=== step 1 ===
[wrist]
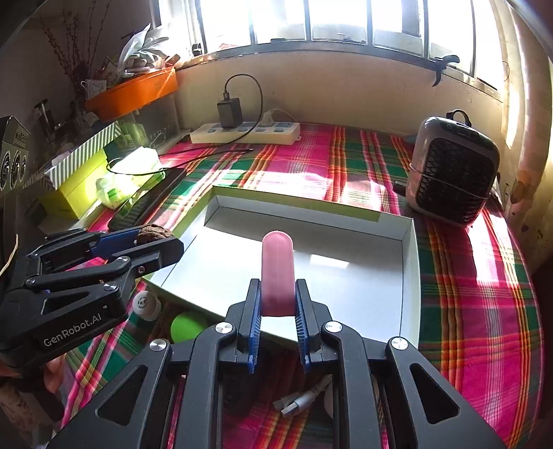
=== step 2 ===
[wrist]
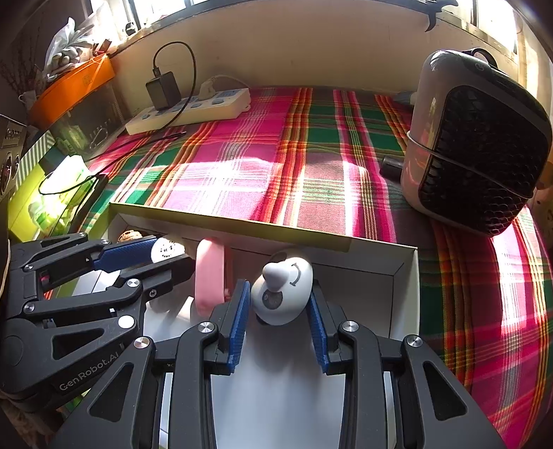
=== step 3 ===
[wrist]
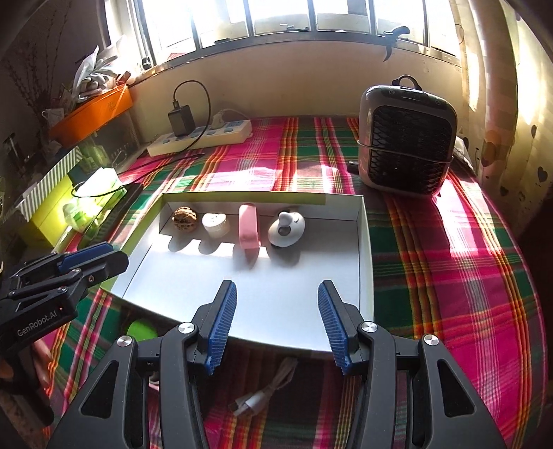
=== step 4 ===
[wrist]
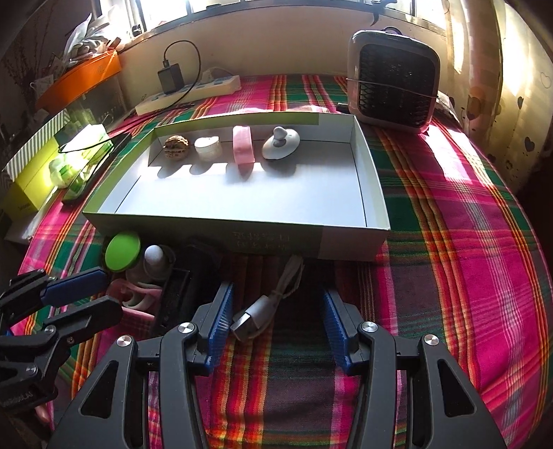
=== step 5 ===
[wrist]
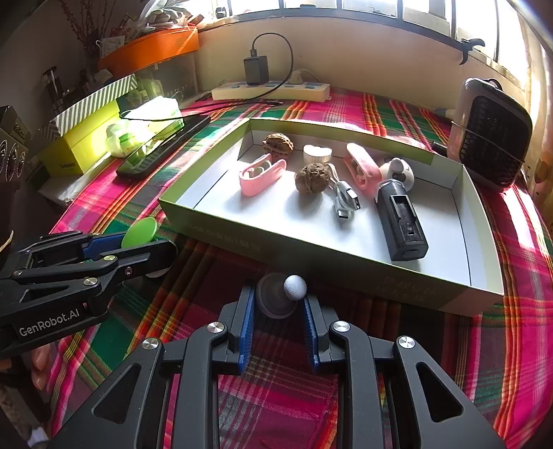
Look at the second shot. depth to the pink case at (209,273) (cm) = 11.7
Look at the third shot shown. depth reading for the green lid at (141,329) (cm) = 13.4
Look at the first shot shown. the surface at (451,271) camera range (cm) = 18.4
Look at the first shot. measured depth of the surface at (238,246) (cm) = 23.5
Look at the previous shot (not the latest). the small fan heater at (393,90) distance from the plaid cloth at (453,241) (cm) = 18.2
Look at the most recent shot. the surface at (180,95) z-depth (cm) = 46.1
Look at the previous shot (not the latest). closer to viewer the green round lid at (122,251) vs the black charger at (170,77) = green round lid
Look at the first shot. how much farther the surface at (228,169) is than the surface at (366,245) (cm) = 14.2
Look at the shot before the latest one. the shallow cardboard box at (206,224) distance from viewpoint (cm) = 12.1
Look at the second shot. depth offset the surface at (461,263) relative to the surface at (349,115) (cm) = -14.3
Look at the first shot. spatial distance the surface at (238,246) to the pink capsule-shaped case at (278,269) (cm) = 13.0
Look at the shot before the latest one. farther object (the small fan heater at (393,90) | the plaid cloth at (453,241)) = small fan heater
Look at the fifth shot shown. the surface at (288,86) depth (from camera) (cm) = 36.2
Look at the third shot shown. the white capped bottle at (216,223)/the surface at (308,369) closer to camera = surface at (308,369)
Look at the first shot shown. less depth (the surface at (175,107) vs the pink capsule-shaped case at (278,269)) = pink capsule-shaped case at (278,269)
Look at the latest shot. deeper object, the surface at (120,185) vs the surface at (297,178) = surface at (120,185)
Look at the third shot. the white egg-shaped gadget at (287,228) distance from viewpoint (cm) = 20.3
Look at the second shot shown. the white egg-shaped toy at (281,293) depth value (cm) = 10.3
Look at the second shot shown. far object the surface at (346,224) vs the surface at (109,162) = surface at (109,162)
